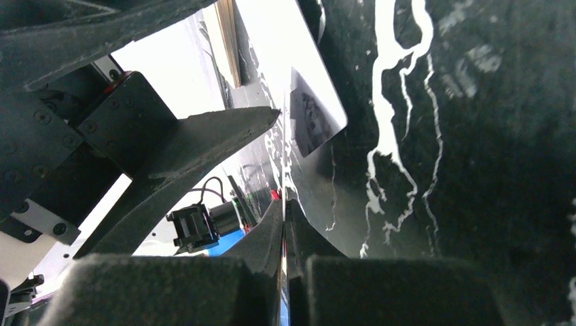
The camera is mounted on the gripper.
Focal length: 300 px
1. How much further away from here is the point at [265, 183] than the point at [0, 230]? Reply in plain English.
Depth-wise, the point at [265, 183] exceeds the point at [0, 230] by 17.4cm.
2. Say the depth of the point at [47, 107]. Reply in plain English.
From where the picture was taken, the point at [47, 107] is about 13.0cm away.
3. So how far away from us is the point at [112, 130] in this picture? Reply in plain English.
Seen from the camera, the point at [112, 130] lies at a depth of 15.8cm.
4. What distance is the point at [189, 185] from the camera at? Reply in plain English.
Measured from the camera, the point at [189, 185] is 15.4cm away.
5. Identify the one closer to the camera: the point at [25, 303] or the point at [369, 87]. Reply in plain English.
Between the point at [25, 303] and the point at [369, 87], the one that comes first in depth is the point at [369, 87].
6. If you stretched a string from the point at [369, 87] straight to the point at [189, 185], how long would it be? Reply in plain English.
From the point at [369, 87] to the point at [189, 185] it is 10.5cm.
